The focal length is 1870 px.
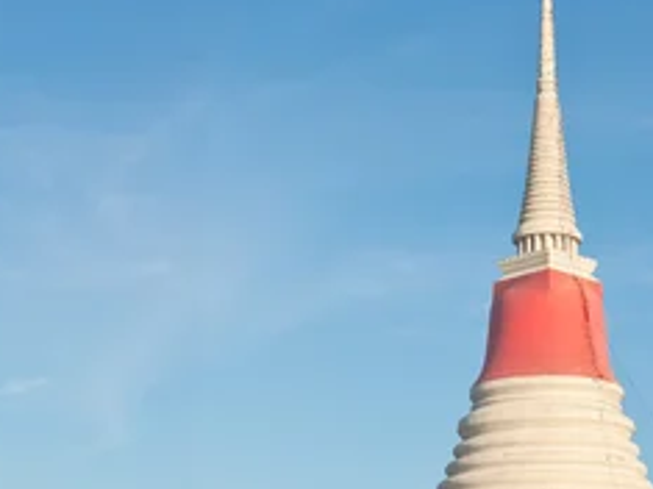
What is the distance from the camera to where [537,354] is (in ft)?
203

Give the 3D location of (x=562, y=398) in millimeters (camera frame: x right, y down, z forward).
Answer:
(7687, 5018, 60554)

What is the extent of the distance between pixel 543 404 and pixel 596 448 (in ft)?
7.56

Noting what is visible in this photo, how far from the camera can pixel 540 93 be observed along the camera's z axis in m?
66.8

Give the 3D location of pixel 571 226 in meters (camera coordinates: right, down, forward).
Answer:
(8.44, -0.62, 64.41)

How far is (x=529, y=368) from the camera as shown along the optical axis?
202 ft

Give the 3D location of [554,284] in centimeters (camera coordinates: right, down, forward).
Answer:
(768, 136, 6285)

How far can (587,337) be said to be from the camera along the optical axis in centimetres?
6246

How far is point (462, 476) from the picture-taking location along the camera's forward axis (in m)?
60.5

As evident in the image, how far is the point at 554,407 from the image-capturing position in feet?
198

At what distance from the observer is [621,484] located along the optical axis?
59.3m

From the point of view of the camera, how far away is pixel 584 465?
2314 inches

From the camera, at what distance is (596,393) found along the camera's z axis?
6120 cm

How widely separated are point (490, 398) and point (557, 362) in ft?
8.24
